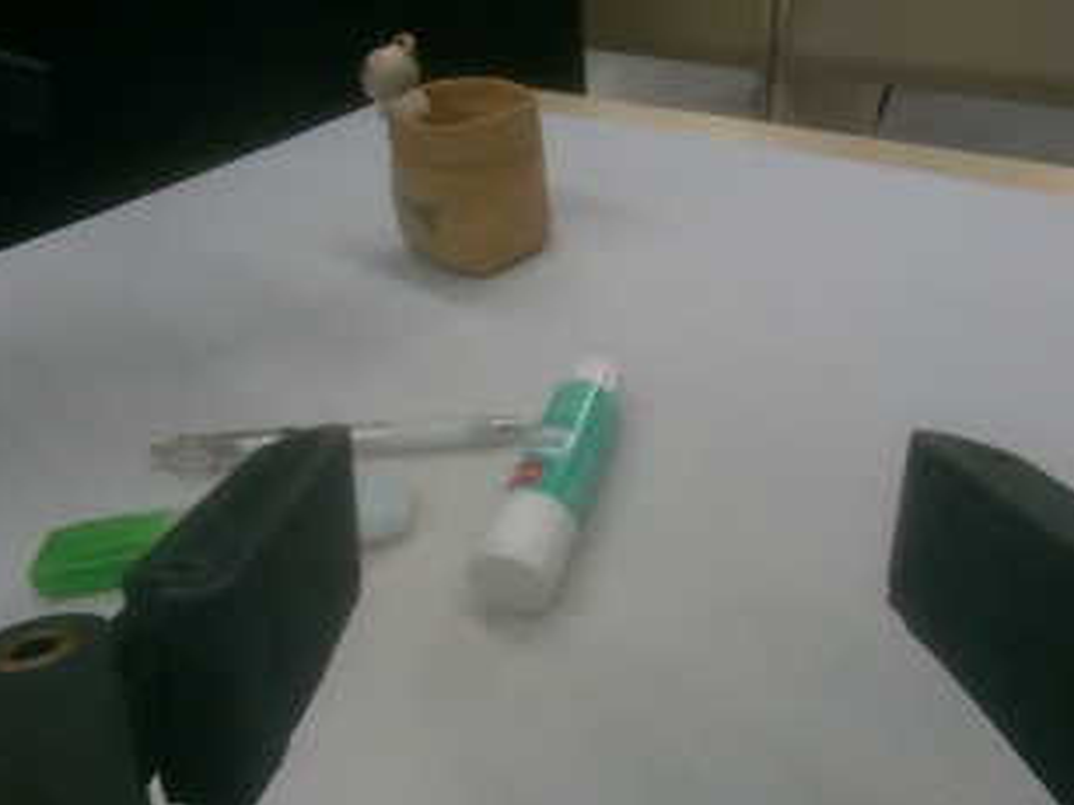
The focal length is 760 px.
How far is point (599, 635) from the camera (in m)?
0.212
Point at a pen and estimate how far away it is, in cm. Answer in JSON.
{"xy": [197, 456], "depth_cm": 28.5}
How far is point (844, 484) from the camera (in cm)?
24.8
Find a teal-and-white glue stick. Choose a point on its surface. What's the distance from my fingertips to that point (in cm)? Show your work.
Where the fingertips would meet: pixel (614, 464), depth ≈ 11.2 cm
Teal-and-white glue stick: pixel (516, 568), depth ≈ 20.8 cm
Forward = object depth − fingertip depth = 20.8 − 11.2 = 9.6 cm
Right of the fingertips ≈ -1.9 cm
Down from the fingertips ≈ 3.4 cm
Distance = √(forward² + right² + down²) = √(9.6² + (-1.9)² + 3.4²) = 10.4 cm
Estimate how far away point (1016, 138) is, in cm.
213.0
